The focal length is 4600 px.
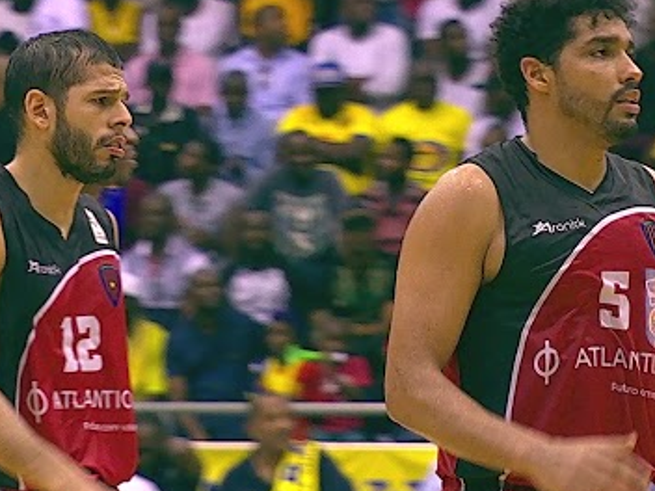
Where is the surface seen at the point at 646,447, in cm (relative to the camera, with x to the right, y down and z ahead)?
(82, 52, 1188)

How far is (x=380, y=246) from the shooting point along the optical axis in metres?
22.5

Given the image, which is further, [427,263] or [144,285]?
[144,285]

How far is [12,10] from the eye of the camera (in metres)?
24.7

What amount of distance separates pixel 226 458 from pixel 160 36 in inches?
205

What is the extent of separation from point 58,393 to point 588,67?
1697mm

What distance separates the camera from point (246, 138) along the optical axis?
23.9 m

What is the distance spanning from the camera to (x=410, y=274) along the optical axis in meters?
11.6

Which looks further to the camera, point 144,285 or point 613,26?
point 144,285

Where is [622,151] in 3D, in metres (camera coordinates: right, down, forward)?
(1.50, -0.48, 23.44)

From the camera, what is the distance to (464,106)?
2403cm

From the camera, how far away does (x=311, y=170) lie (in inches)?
903

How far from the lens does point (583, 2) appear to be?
12074mm

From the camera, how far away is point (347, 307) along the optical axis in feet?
72.4

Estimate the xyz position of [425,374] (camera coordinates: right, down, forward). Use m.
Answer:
(0.24, 0.32, 11.44)

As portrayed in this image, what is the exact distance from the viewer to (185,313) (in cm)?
2189

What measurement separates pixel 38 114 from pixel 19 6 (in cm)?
1197

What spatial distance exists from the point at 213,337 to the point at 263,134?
2.42 meters

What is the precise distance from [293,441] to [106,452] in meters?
7.27

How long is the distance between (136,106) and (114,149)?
37.4 ft

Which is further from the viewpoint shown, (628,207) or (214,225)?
(214,225)
